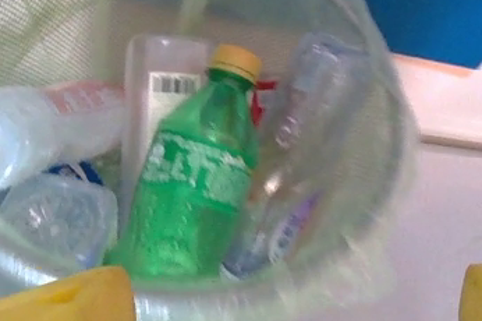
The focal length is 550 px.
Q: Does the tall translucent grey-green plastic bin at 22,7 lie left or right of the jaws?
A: From what I can see, left.
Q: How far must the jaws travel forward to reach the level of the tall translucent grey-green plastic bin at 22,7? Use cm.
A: Roughly 26.7 cm.
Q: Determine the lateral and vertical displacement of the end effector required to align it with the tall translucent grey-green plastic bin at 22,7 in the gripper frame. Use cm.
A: Move the gripper 17.3 cm to the left and 3.2 cm down.
